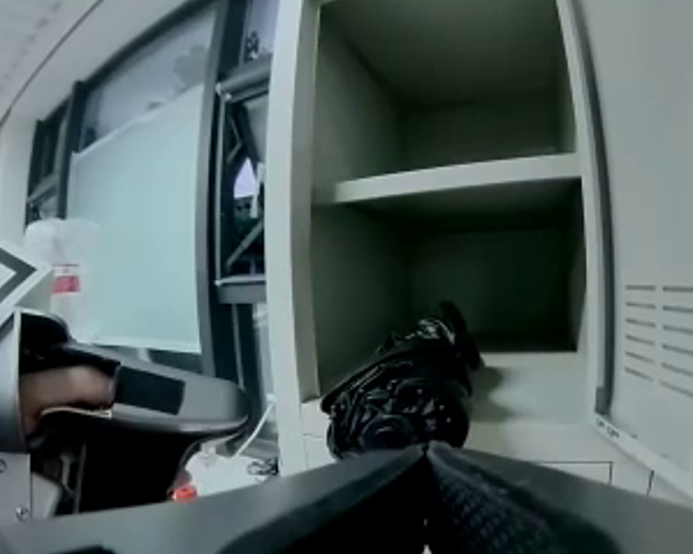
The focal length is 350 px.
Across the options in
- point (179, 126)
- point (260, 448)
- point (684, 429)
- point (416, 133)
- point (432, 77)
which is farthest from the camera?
point (179, 126)

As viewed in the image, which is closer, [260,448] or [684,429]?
[684,429]

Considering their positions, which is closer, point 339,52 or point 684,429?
point 684,429

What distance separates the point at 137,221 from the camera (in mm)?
1728

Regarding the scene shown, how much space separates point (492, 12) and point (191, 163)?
147.2cm

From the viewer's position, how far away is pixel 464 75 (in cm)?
47.1

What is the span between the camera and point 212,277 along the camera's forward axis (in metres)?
1.360

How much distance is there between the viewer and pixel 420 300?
2.175ft

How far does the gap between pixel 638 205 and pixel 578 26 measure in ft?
0.495

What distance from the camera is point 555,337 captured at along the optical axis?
511 millimetres

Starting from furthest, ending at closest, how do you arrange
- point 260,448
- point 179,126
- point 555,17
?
point 179,126 > point 260,448 > point 555,17

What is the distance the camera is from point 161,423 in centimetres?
14.3

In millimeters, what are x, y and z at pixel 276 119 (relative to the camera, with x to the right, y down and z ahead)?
(-69, -146, 318)

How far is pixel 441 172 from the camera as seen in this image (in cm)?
29.6

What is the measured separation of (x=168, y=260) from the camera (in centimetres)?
155.9

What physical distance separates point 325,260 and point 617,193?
10.58 inches

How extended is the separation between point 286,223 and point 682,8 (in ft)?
1.023

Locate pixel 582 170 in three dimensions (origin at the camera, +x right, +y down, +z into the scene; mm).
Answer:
(162, -76, 201)

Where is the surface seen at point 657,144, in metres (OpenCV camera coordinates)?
(0.164, -0.073, 0.134)

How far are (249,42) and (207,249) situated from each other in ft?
3.149

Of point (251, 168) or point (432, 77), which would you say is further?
point (251, 168)

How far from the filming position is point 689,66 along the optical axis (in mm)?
97

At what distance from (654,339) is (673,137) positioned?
11.3 centimetres
